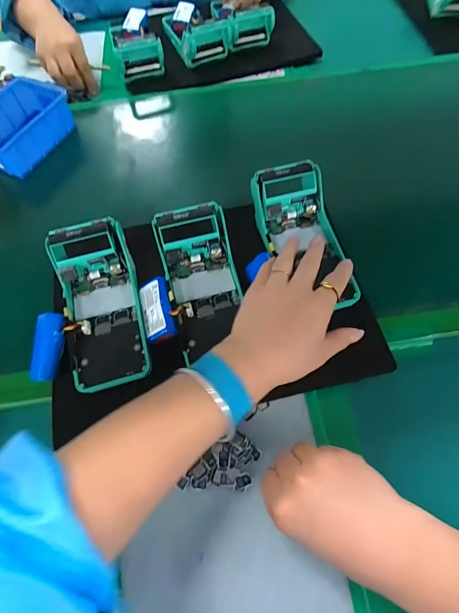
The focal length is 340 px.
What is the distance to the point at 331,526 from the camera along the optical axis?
0.23 metres

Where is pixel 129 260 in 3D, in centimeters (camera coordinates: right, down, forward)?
(-11.1, -5.1, 37.7)

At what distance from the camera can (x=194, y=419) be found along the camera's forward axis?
24.2 cm

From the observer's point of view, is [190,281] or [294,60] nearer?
[190,281]

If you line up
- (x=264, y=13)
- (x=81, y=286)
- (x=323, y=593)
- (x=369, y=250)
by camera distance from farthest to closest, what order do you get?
1. (x=369, y=250)
2. (x=264, y=13)
3. (x=81, y=286)
4. (x=323, y=593)

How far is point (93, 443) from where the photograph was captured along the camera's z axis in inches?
8.42

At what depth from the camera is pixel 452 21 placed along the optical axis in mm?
710

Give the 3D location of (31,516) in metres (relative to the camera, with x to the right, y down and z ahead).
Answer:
(-0.099, 0.105, 0.171)

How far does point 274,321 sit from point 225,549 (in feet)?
0.67

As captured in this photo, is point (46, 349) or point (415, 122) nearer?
point (46, 349)

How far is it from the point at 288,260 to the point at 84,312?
0.23 m

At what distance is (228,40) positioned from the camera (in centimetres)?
58.7

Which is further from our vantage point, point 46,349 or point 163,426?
point 46,349

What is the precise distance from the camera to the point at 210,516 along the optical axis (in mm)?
311

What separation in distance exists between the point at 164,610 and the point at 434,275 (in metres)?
0.80

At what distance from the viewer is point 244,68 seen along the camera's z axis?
0.62 metres

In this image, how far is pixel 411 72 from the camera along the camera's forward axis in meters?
0.71

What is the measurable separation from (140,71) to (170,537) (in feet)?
2.24

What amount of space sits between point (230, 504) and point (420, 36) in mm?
921

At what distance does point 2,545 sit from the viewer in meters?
0.17

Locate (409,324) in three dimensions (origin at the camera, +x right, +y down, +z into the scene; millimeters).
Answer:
(202, 20, 385)

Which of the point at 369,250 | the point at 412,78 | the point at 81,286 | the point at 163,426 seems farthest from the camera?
the point at 369,250

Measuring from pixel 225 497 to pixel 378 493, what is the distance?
14.8 centimetres
